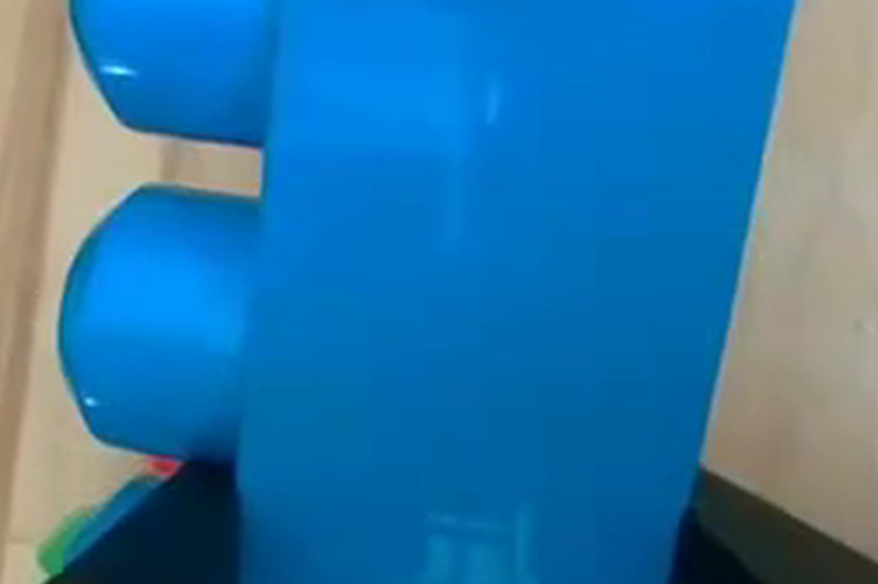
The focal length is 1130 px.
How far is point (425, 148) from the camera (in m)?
0.09
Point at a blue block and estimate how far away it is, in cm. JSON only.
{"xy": [459, 5], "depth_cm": 8.3}
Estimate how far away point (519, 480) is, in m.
0.09
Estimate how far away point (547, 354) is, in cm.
8.9
